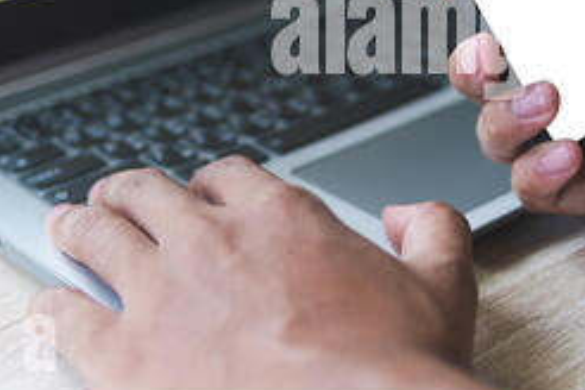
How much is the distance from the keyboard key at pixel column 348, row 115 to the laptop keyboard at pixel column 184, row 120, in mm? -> 64 mm
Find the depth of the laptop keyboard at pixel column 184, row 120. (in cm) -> 67.4 cm
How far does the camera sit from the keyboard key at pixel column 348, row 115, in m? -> 0.678 m
